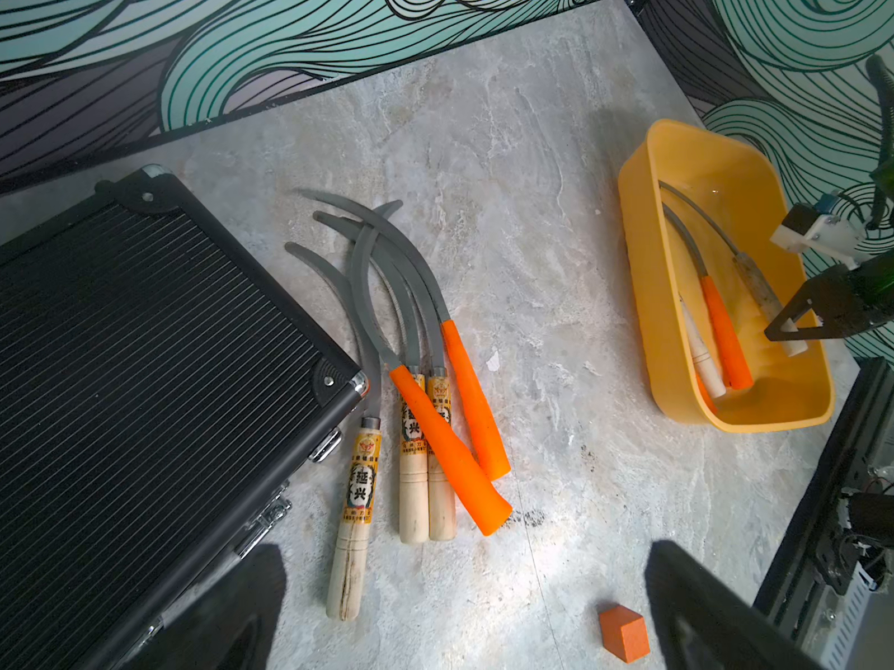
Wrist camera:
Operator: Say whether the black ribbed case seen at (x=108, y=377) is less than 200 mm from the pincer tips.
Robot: No
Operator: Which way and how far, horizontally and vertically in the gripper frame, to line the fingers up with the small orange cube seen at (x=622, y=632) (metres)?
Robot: Right: 0.143 m / down: 0.285 m
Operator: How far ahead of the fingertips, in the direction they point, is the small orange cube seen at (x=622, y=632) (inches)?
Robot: 5.1 in
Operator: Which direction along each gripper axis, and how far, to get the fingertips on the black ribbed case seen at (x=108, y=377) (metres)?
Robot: Left: 0.208 m / down: 0.029 m / forward: 0.125 m
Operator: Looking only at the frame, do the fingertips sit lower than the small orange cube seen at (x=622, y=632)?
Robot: No
